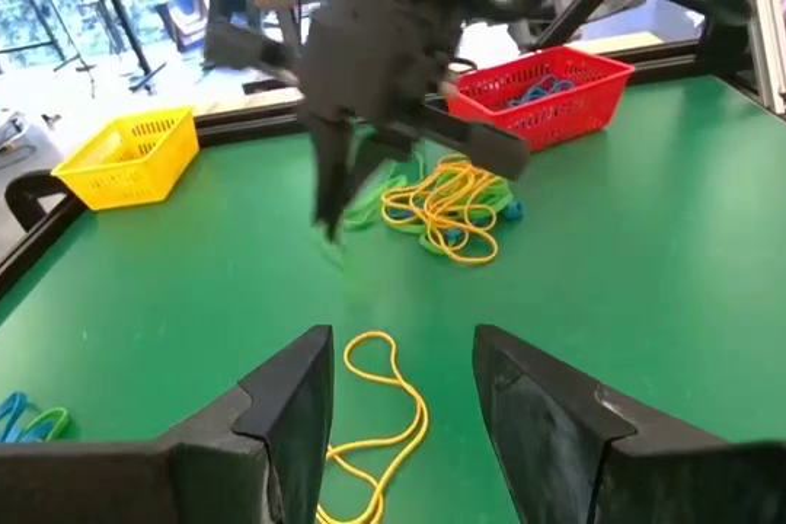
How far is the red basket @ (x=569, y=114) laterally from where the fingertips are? 18.4 cm to the right
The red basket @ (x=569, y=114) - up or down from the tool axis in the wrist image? up
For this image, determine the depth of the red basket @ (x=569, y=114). about 43.6 cm
